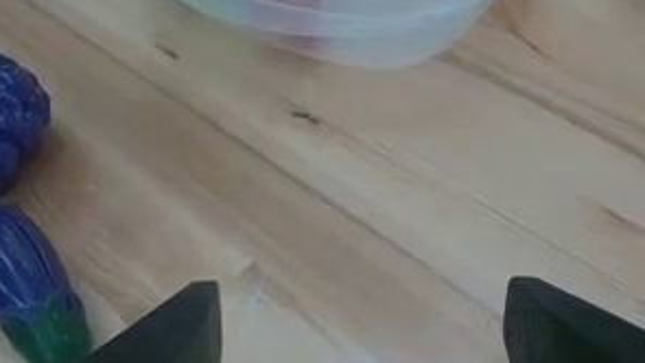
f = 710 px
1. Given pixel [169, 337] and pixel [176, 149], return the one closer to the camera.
Pixel [169, 337].
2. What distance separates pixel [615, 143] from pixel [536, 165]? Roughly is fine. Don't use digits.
Three centimetres.
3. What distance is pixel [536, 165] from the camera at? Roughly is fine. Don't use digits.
Twenty-five centimetres.
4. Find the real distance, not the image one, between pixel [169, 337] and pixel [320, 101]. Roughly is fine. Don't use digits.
Twenty-one centimetres.
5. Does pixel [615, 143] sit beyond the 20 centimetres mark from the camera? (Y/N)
Y.
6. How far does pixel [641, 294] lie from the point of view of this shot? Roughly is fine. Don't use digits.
Twenty-two centimetres.
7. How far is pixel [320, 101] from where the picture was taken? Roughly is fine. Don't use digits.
Twenty-eight centimetres.
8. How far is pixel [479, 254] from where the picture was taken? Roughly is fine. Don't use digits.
Twenty-four centimetres.
